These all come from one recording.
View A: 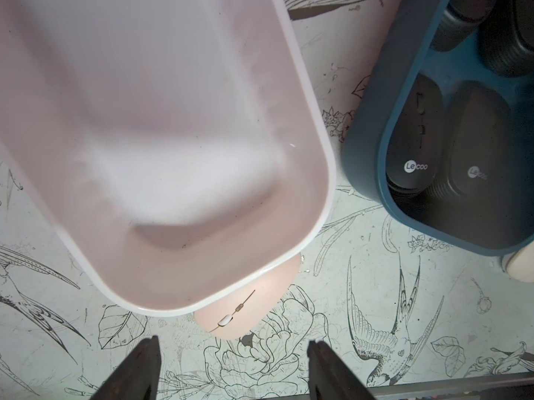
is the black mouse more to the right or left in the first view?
right

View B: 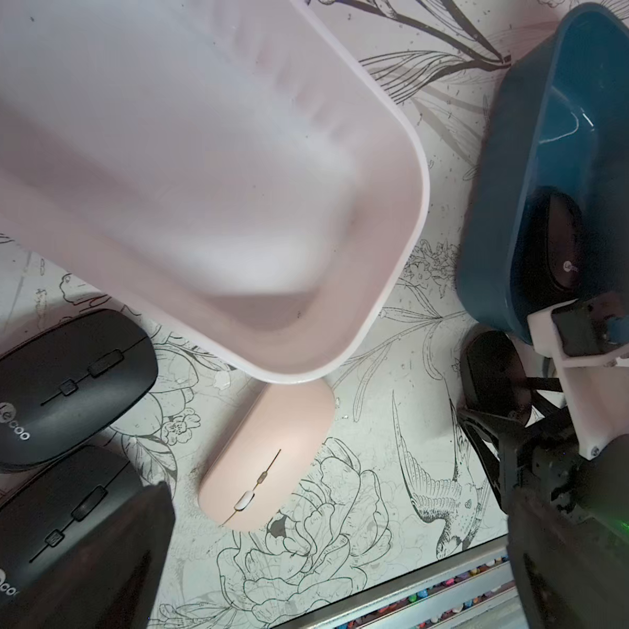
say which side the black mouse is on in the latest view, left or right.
left

